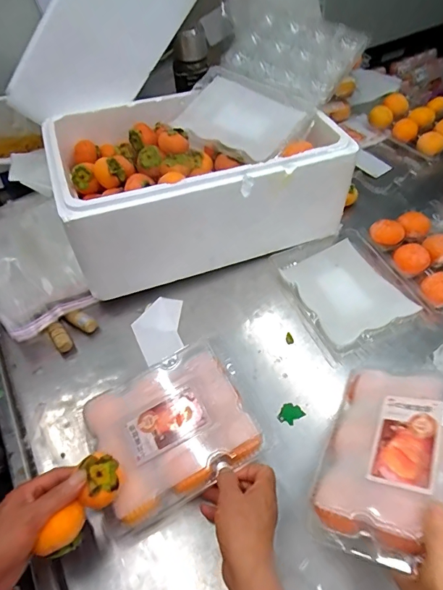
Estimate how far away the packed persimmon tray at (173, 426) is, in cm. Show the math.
Endpoints: (105, 514), (260, 429)
Real size ≈ 22.0 cm
Apparent size = √((260 − 105)² + (514 − 429)²) = 177 px
Focal length ≈ 410 px
Depth = focal length × real size / apparent size = 410 × 22.0 / 177 = 51.0 cm
